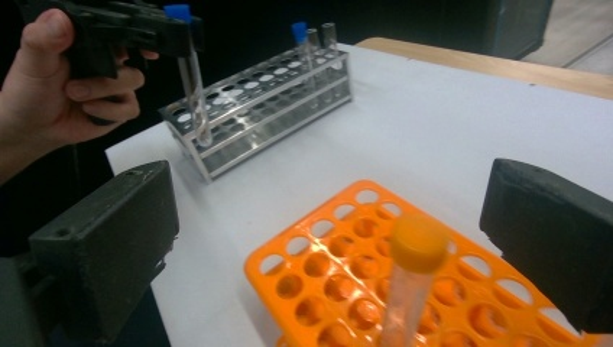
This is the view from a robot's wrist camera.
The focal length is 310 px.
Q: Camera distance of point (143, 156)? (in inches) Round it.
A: 19 inches
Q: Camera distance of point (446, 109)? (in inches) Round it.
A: 16 inches
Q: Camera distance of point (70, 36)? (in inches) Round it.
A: 9 inches
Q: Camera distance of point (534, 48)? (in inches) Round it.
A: 70 inches
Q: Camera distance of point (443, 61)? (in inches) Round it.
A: 22 inches
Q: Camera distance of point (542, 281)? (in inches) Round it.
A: 3 inches
